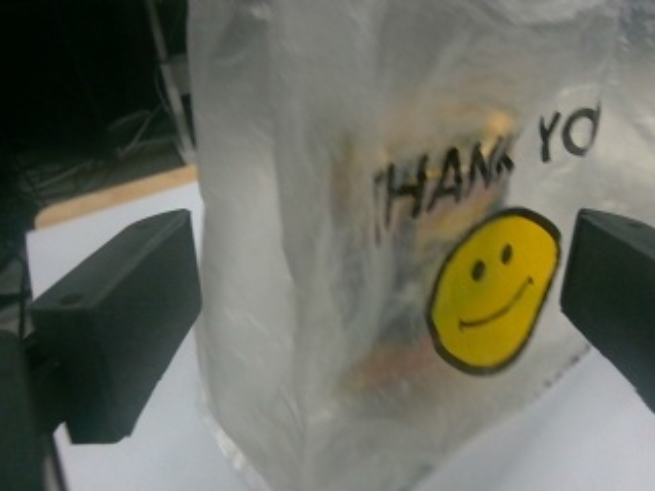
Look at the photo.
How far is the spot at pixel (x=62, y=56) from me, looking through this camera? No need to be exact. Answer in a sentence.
The camera is separated from the spot at pixel (x=62, y=56) by 1498 mm.
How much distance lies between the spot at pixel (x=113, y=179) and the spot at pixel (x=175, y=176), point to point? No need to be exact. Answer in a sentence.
The real-world distance between the spot at pixel (x=113, y=179) and the spot at pixel (x=175, y=176) is approximately 1391 mm.
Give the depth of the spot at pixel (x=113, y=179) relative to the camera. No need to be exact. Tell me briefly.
The spot at pixel (x=113, y=179) sits 1747 mm from the camera.
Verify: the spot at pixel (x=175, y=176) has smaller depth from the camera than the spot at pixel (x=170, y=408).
nope
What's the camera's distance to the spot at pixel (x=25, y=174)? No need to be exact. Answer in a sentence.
From where the picture was taken, the spot at pixel (x=25, y=174) is about 1780 mm away.
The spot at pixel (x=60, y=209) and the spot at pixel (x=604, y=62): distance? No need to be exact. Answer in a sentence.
The vector from the spot at pixel (x=60, y=209) to the spot at pixel (x=604, y=62) has a length of 510 mm.
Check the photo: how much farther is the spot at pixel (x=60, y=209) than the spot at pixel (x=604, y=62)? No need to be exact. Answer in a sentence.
Relative to the camera, the spot at pixel (x=60, y=209) is deeper than the spot at pixel (x=604, y=62) by 266 mm.
